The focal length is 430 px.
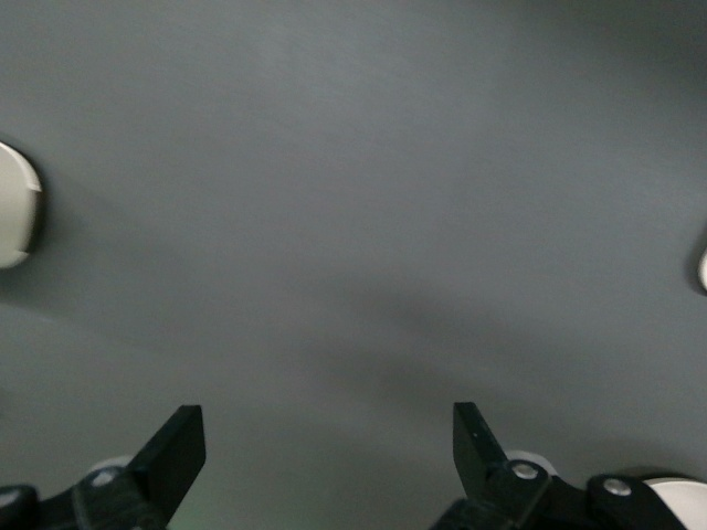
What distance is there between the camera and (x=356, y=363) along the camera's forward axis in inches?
19.13

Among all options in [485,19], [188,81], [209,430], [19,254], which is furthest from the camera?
[209,430]

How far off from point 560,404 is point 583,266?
162 mm

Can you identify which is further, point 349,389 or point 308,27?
point 349,389

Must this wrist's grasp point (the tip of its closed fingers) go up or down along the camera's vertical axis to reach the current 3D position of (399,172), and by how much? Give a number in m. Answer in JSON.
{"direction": "up", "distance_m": 0.161}

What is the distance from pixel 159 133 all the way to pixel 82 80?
0.09 meters

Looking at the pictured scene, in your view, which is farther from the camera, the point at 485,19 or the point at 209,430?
the point at 209,430

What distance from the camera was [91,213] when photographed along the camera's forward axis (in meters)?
0.46

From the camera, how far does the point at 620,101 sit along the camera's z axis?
1.337 feet

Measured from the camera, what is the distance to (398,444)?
508 mm

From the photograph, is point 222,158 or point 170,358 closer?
point 222,158

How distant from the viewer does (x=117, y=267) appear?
18.66 inches

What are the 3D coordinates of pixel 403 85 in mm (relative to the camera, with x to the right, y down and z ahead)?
(45, -179, 414)

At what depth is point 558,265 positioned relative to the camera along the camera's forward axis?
0.45 m

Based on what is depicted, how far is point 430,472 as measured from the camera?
20.25 inches

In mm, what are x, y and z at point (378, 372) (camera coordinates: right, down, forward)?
(24, 117, 487)

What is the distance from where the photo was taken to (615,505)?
0.09 meters

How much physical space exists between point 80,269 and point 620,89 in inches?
23.34

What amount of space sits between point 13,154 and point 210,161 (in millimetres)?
197

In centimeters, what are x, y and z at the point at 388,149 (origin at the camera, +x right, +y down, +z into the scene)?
(3.1, -12.1, 42.9)

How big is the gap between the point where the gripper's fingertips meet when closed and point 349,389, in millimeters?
338

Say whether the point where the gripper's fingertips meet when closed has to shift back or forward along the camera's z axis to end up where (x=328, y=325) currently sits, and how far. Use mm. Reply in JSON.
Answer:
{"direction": "forward", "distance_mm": 313}

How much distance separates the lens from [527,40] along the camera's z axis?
39.9 centimetres

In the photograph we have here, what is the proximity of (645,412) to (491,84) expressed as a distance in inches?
15.83

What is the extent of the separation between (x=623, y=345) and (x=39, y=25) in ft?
2.25

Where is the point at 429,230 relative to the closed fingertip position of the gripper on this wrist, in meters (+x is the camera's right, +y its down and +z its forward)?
(0.085, -0.103, 0.282)

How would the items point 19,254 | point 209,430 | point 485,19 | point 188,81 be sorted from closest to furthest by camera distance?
point 485,19 → point 188,81 → point 19,254 → point 209,430
